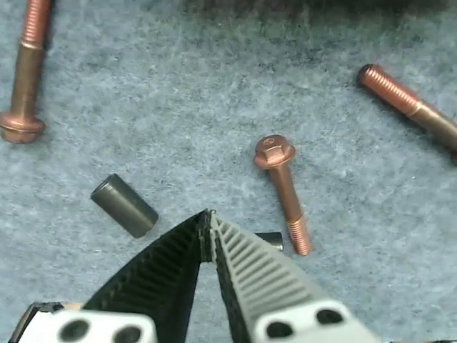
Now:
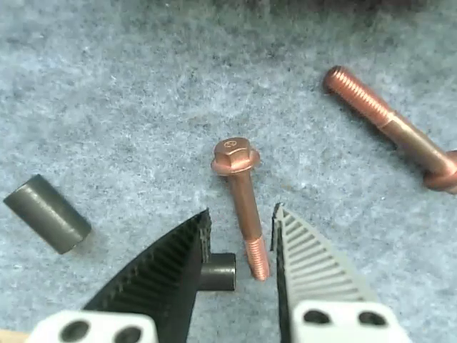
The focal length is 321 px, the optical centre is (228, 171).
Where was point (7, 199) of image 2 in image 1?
[93, 196]
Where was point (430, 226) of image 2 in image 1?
out of view
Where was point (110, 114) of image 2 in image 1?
[172, 120]
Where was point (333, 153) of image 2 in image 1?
[366, 141]
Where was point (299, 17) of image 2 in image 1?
[333, 24]
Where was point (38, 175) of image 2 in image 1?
[115, 174]
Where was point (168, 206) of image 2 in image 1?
[221, 195]
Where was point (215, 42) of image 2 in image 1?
[261, 51]
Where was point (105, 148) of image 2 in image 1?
[168, 149]
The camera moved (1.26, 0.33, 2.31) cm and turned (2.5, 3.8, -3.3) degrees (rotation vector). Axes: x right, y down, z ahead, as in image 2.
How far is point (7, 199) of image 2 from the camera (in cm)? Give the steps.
Match in image 1: (93, 196)
Lens distortion: small
Without the rotation = (93, 196) rotated by (-2.5, -3.8, 3.3) degrees = (65, 202)
Shift in x = 65 − 7 = 58 px
Pixels from centre = 65 − 228 = -163 px
Depth = (focal length × move right − pixels from centre × move ahead) ÷ shift = (321 × 1.26 − (-163) × 2.31) ÷ 58 = (404.46 − (-376.53)) ÷ 58 = 780.99 ÷ 58 = 13.5 cm
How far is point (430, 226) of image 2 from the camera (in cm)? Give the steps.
Match in image 1: out of view, so can't triangulate
Estimated depth ≈ 15.5 cm
